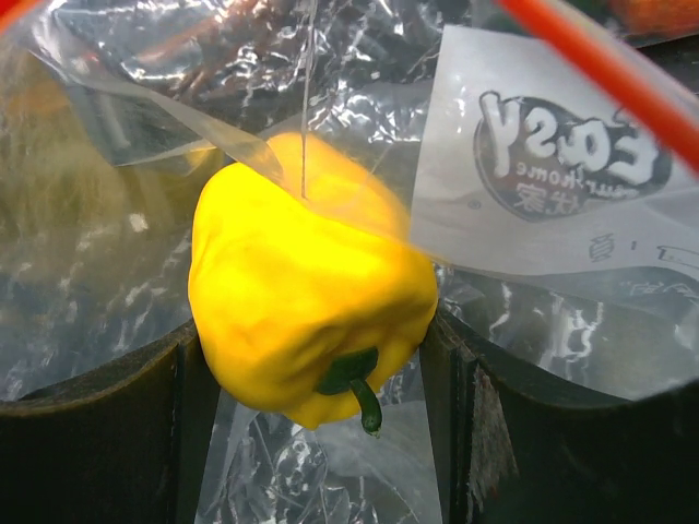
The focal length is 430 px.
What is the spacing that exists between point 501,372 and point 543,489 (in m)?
0.03

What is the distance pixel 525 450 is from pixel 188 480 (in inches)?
2.98

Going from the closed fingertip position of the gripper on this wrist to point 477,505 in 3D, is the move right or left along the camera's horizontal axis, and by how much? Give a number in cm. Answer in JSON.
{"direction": "right", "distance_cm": 3.4}

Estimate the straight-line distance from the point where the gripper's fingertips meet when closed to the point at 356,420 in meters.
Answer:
0.16

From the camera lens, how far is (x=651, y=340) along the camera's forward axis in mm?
226

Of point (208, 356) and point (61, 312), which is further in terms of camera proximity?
point (61, 312)

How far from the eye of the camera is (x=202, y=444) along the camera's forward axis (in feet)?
0.36

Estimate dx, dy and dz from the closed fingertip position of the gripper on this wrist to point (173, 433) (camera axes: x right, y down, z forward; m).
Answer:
(-0.029, 0.019, -0.060)

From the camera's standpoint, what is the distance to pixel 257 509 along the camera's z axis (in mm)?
300

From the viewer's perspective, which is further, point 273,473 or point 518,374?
point 273,473

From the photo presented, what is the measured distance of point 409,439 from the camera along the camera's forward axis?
0.27 m

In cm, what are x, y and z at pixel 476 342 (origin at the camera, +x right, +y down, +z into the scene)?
(3.1, 1.9, 10.5)

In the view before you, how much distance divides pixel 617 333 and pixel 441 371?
0.559ft

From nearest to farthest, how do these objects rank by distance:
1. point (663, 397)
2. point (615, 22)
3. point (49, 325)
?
point (663, 397) < point (615, 22) < point (49, 325)

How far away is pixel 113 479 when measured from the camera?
0.07 m

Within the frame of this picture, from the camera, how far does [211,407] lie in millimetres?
120

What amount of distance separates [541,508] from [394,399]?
21.6cm

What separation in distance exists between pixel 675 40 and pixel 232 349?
1.024 ft

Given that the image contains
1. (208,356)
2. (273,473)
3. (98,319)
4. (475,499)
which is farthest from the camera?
(98,319)

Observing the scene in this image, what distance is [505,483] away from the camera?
0.243ft

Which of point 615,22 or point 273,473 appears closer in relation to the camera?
point 615,22

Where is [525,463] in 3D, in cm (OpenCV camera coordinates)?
(2.7, 3.0, 6.5)

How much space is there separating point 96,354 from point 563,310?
405 millimetres

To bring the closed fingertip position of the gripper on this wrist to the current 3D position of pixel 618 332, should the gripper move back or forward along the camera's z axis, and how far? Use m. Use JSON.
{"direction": "forward", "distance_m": 0.084}

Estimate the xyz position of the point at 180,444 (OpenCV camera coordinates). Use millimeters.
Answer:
(-37, 39, 93)

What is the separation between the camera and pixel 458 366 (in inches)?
3.90

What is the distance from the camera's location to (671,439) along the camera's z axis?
1.64 inches
